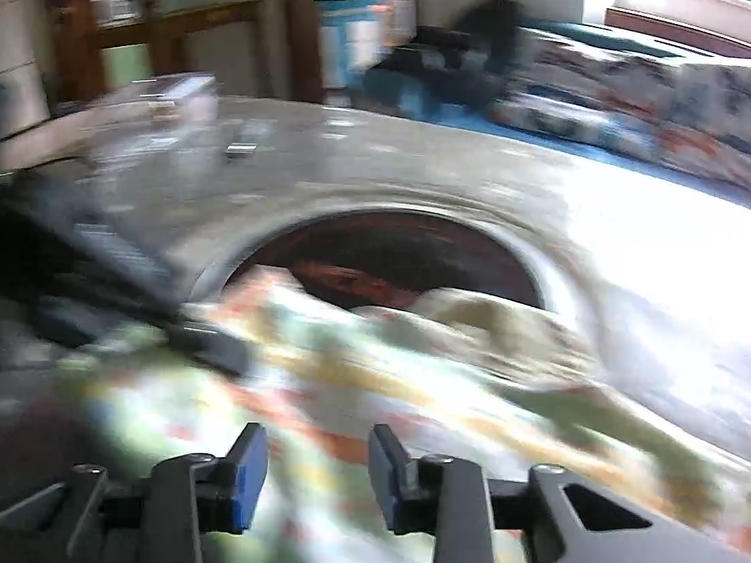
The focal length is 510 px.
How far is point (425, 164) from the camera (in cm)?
49.9
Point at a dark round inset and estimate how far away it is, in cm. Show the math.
Position in the image: (371, 256)
Edge pixels: (245, 258), (519, 258)
Size in pixels = 519 − 245 = 274 px
True size ≈ 20.4 cm
Depth = focal length × true size ÷ size in pixels = 510 × 20.4 ÷ 274 = 38.0 cm
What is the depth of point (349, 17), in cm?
305.1
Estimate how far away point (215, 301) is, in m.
0.341
